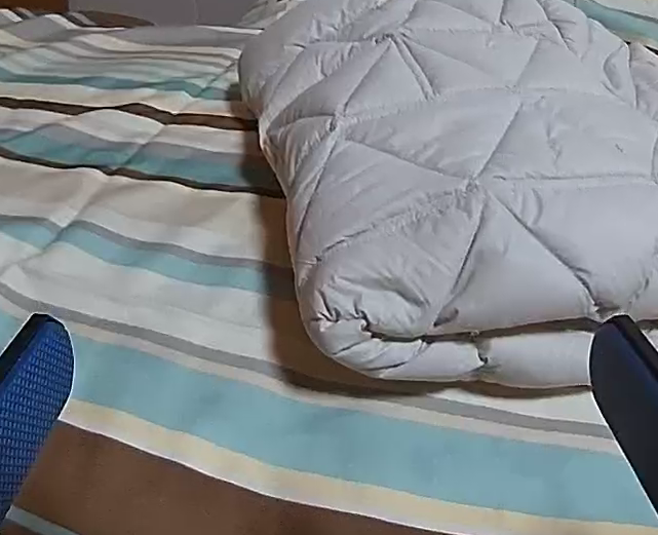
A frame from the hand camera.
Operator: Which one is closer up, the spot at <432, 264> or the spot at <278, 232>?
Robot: the spot at <432, 264>
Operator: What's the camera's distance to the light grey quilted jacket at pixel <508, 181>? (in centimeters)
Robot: 29.1 cm
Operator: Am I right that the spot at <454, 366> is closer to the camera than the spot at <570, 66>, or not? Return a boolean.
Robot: true
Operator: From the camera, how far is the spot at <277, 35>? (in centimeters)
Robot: 47.9 cm
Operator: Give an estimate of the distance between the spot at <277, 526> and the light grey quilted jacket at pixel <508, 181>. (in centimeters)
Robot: 19.0 cm
